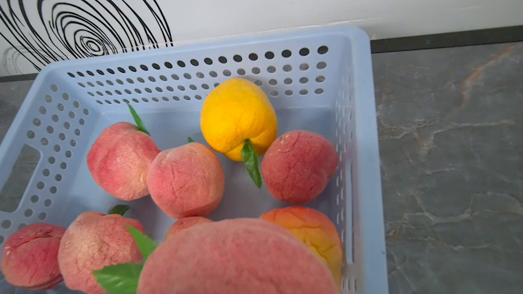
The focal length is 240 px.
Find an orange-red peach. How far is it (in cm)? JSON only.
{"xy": [300, 157], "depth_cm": 17.5}
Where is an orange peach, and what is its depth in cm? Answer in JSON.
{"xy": [123, 151], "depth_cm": 22.0}
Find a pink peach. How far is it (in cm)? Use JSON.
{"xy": [97, 243], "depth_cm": 19.7}
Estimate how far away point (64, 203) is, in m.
0.30
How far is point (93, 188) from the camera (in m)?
0.30
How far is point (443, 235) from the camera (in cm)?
18.7
